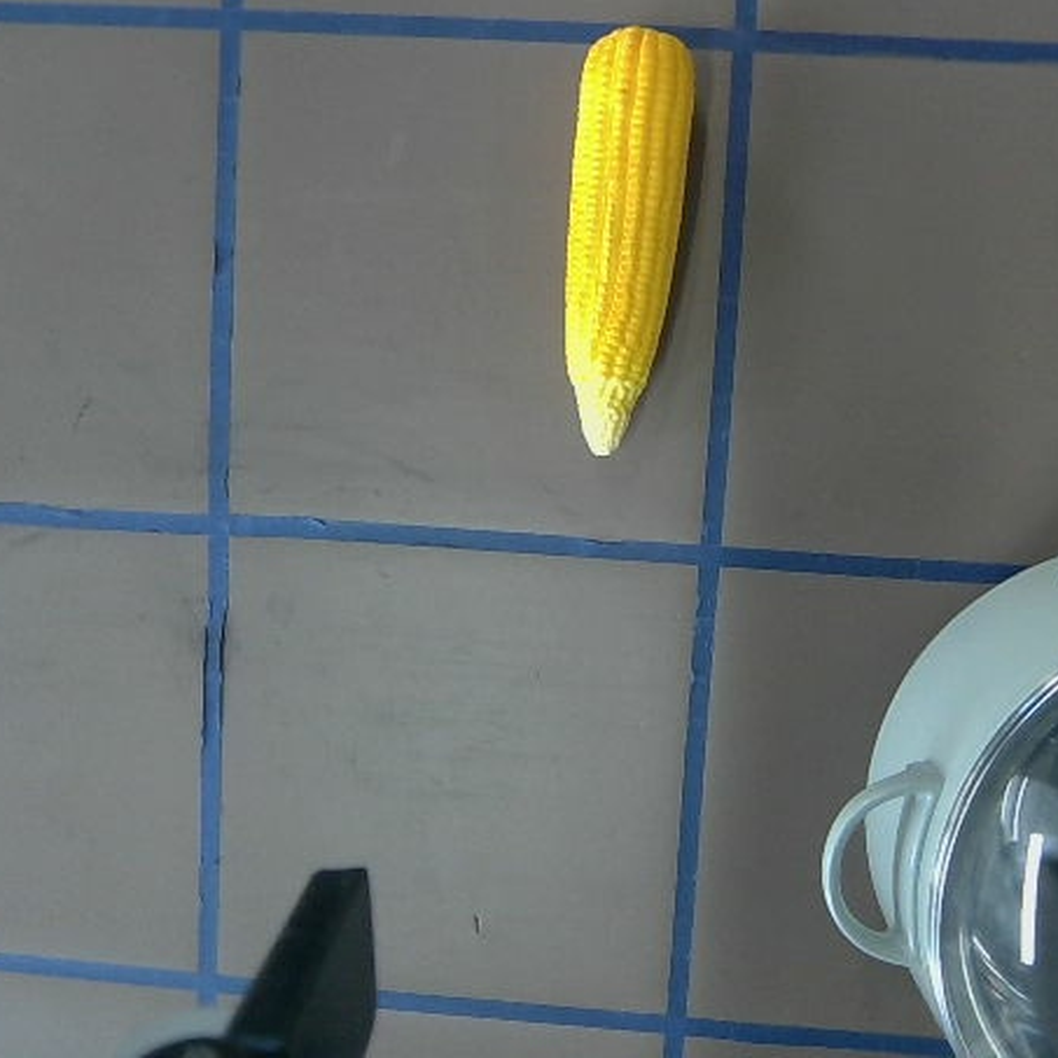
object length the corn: 184 millimetres
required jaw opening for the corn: 47 millimetres
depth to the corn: 460 millimetres
